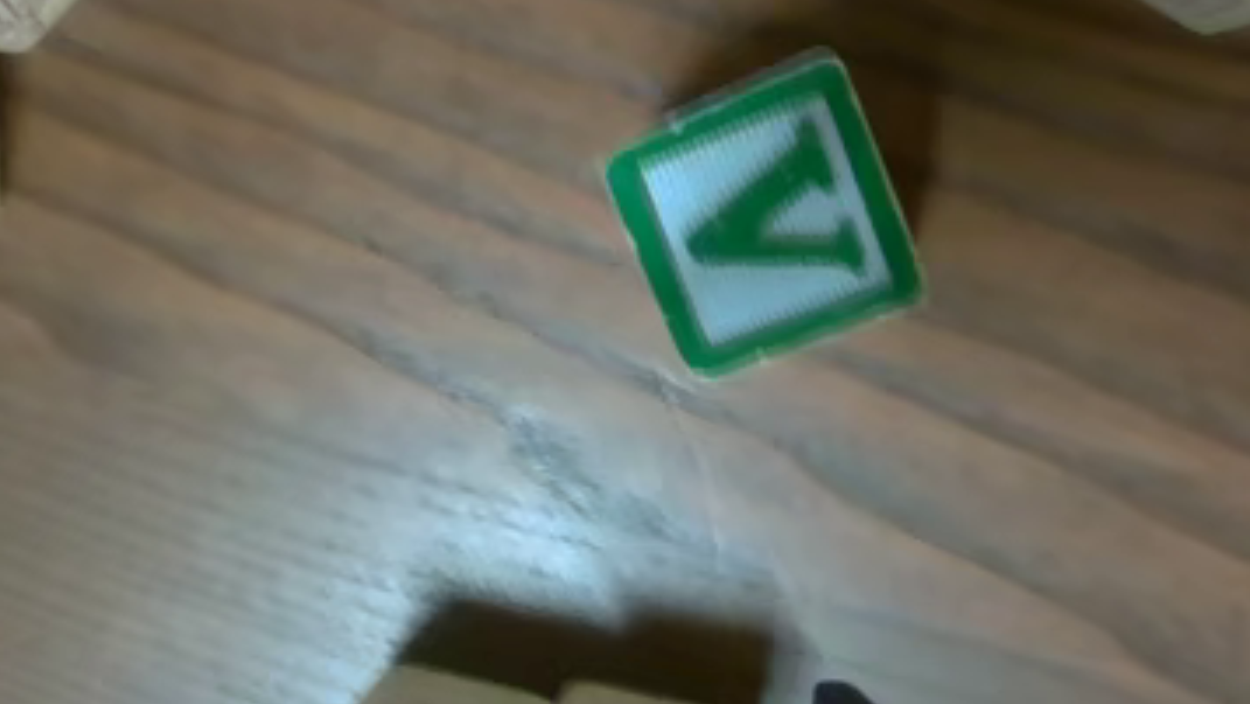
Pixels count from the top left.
(1) Determine the physical width of the green block seen at <754, 201>. [cm]
Solution: 2.9
(2) Could you estimate how far the green block seen at <754, 201> is from the camera in cm?
Solution: 13.0
